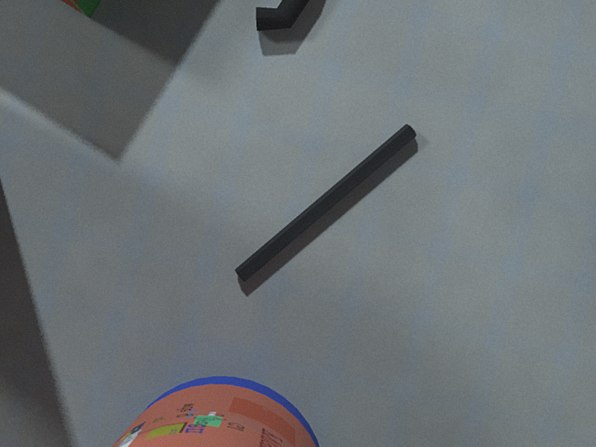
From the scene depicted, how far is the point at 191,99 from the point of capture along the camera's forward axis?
0.860ft

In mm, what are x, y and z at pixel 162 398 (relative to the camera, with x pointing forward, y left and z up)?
(248, 38, -49)

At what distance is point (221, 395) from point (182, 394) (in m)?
0.013

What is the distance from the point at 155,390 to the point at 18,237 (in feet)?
0.200

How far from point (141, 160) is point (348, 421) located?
0.099 metres

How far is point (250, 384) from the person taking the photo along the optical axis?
25.3cm

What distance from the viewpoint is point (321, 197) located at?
0.259m

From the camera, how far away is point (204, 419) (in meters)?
0.199

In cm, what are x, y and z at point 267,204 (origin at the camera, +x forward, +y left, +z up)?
(26.2, 0.9, 0.6)

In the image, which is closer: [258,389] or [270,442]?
[270,442]

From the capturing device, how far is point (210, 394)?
0.230 metres

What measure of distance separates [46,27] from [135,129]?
40 mm

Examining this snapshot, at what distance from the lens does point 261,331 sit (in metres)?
0.261

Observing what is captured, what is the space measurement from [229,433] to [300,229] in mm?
83

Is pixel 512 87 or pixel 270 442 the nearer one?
pixel 270 442

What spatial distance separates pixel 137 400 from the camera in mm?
261

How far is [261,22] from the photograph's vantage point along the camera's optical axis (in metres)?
0.256

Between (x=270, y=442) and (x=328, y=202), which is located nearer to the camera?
(x=270, y=442)

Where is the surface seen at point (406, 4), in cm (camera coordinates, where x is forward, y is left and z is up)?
(26.3, -3.2, 6.5)

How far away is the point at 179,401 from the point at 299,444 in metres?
0.033

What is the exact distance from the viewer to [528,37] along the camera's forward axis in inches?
10.33
